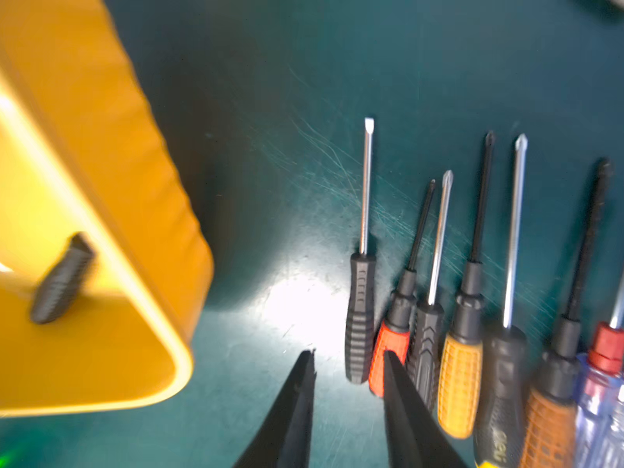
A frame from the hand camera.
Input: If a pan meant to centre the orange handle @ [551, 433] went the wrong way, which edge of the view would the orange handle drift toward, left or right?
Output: right
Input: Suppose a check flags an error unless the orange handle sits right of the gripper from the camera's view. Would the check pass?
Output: yes
